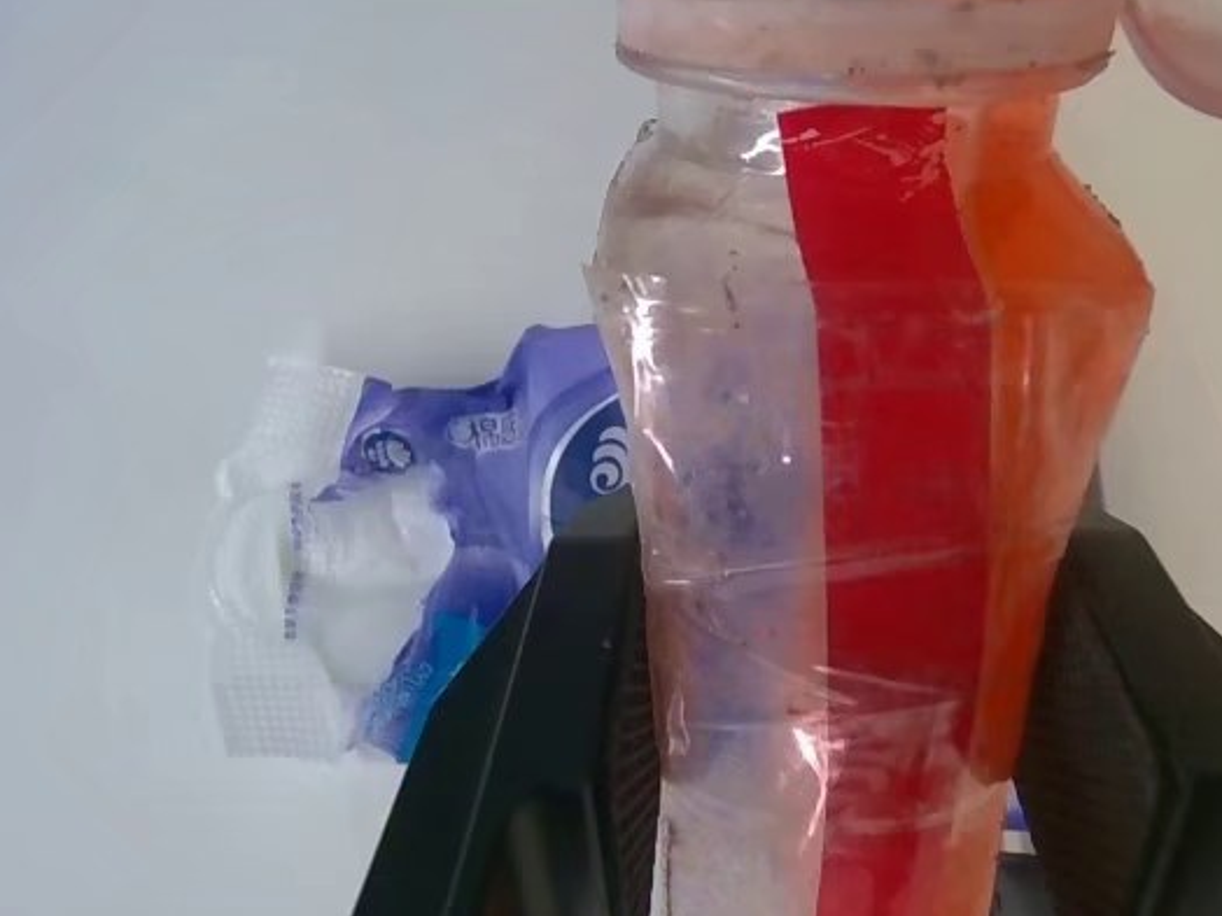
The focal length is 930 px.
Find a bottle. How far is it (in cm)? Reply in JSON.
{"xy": [873, 311], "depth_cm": 6.1}
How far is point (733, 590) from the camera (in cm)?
7.0
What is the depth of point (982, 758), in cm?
7.5
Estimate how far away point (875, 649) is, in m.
0.07
